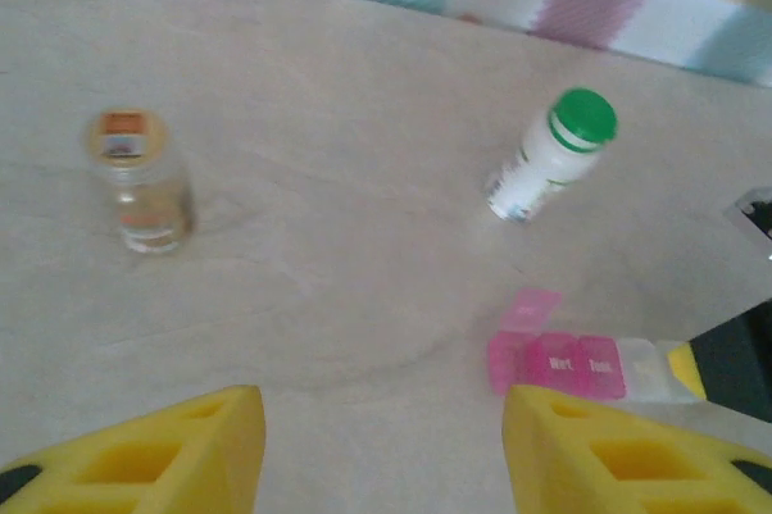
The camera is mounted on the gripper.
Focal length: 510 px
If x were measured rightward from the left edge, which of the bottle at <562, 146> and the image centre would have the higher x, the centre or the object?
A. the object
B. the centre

A

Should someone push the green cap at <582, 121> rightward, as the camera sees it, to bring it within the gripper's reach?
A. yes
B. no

B

